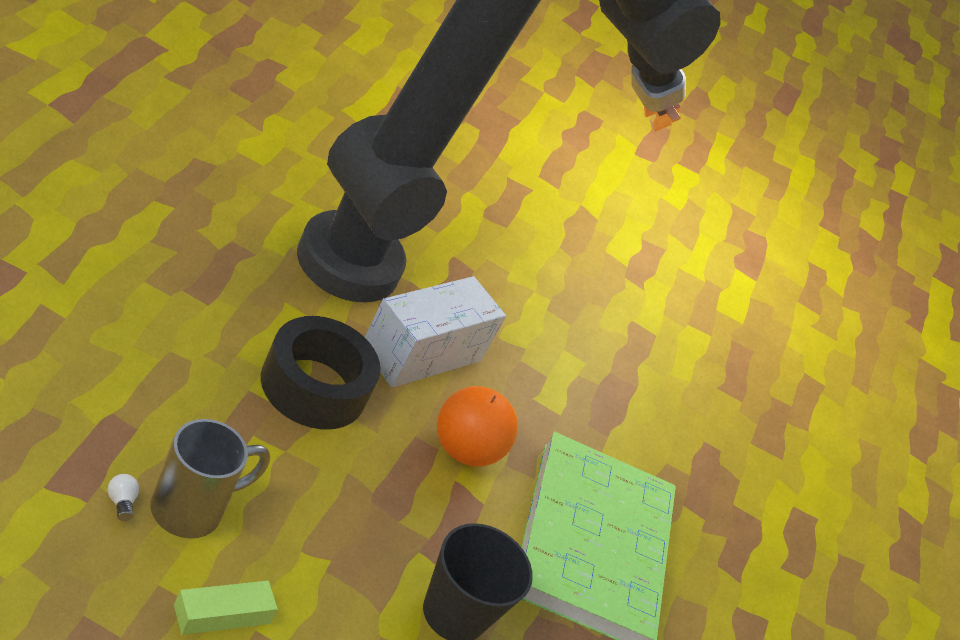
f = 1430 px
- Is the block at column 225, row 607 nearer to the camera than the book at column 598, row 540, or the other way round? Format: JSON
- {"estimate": "block"}
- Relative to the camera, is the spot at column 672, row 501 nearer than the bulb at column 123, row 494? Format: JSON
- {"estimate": false}
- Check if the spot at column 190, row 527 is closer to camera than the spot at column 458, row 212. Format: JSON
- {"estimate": true}
